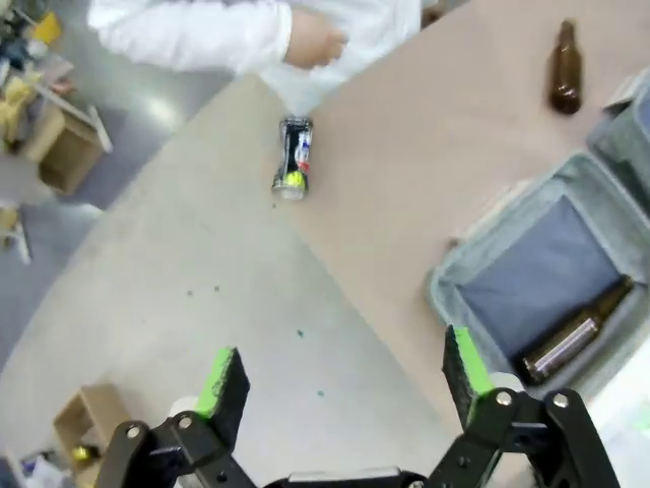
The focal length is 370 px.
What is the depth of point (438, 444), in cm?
119.5
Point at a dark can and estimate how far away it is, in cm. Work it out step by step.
Pixel: (296, 155)
Opposite edges: (288, 198), (297, 116)
Size in pixels = √((297 - 288)² + (198 - 116)²) = 82 px
Actual size ≈ 11.9 cm
Depth = focal length · actual size / size in pixels = 370 · 11.9 / 82 = 53.7 cm
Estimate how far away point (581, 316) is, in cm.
36.4
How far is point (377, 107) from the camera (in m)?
0.530
